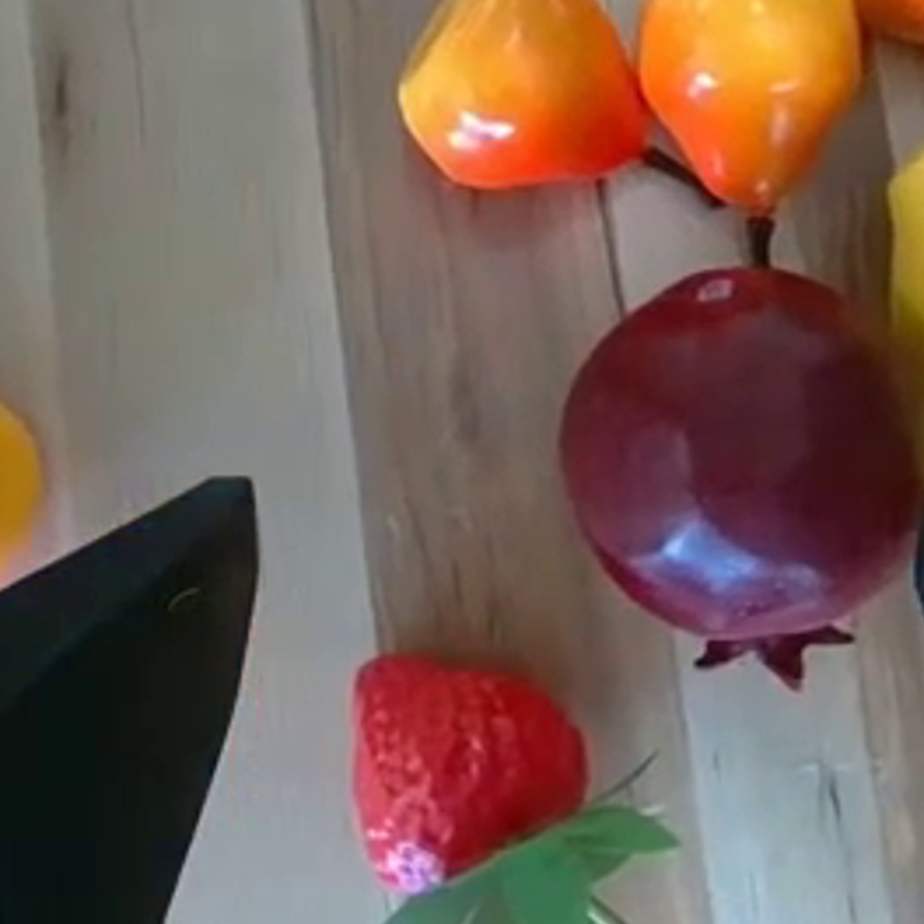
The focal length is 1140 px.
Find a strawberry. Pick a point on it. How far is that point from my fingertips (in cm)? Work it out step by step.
Where the fingertips would meet: pixel (598, 557), depth ≈ 11.0 cm
Strawberry: pixel (460, 768), depth ≈ 14.5 cm
Forward = object depth - fingertip depth = 14.5 - 11.0 = 3.5 cm
Right of the fingertips ≈ -1.4 cm
Down from the fingertips ≈ 3.3 cm
Total distance = √(forward² + right² + down²) = √(3.5² + (-1.4)² + 3.3²) = 5.0 cm
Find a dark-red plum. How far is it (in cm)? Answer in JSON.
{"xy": [740, 453], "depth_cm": 13.0}
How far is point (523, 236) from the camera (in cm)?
17.5
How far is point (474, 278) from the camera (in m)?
0.175
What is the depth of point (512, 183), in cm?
16.2
